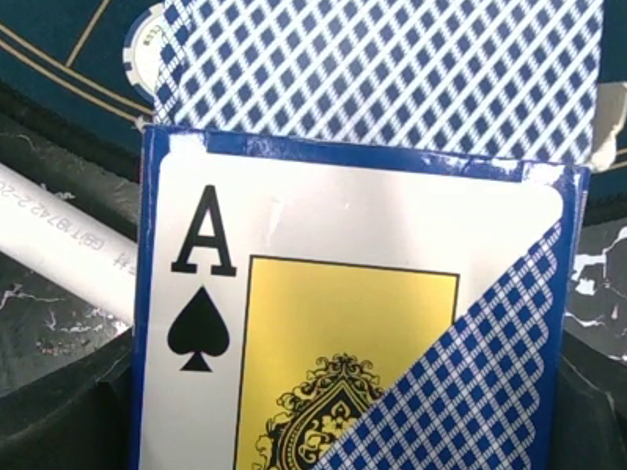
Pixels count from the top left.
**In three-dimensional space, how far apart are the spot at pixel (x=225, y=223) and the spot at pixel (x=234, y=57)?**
0.025 m

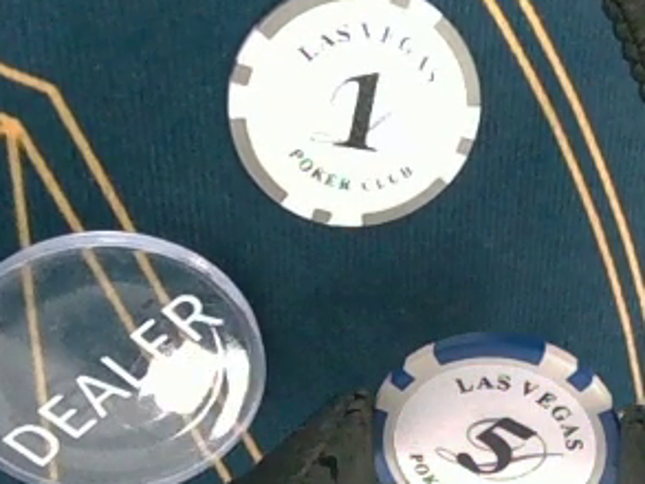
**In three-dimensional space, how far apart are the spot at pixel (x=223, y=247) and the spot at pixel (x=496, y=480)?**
0.060 m

